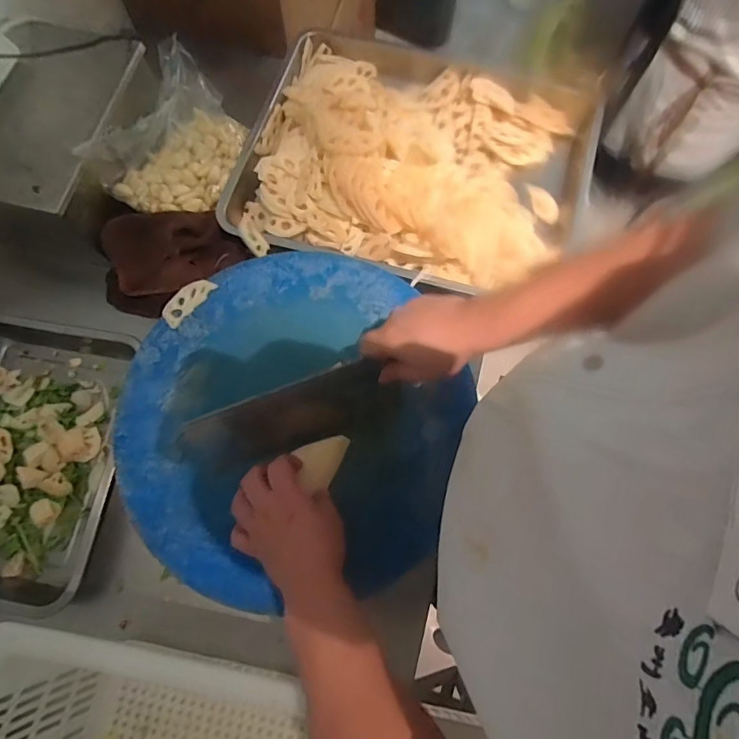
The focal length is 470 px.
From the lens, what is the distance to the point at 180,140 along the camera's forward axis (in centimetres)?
68.6

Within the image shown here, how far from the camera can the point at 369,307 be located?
587 millimetres

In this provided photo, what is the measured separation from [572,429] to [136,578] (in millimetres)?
576

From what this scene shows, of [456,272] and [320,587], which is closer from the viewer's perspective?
[320,587]

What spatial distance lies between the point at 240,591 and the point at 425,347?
0.325 m

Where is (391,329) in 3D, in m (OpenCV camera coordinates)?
(0.021, -0.038, 0.456)

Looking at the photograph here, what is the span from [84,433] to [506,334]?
0.550 metres

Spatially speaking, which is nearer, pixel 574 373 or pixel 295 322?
pixel 574 373

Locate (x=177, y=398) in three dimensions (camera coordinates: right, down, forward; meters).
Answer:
(-0.231, 0.034, 0.563)

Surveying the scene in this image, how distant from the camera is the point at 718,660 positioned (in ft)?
0.501

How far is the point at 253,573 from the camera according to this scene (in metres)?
0.509

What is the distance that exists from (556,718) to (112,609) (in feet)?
1.856

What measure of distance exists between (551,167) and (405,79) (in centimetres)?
30.3

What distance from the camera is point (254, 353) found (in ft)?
1.879

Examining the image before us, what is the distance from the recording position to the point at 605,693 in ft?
0.584

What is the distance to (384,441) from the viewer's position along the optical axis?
1.826ft

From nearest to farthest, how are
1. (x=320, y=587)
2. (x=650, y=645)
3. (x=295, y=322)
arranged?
1. (x=650, y=645)
2. (x=320, y=587)
3. (x=295, y=322)

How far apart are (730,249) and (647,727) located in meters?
0.229

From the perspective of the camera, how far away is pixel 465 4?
1.798 m

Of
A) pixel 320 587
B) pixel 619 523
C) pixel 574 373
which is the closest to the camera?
pixel 619 523

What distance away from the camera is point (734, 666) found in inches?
5.82

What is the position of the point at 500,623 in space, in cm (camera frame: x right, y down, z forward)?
(6.4, 12.4, 22.9)
